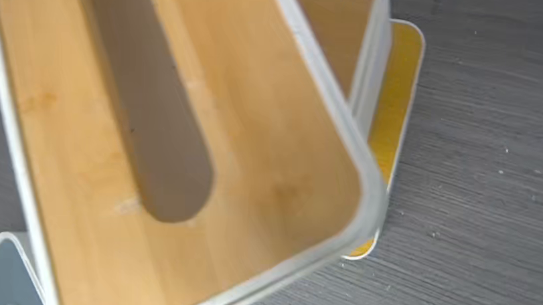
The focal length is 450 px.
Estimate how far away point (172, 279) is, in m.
0.15
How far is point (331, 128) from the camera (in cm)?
13.8
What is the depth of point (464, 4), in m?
0.34
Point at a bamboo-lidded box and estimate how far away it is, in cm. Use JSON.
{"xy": [201, 180], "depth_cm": 15.5}
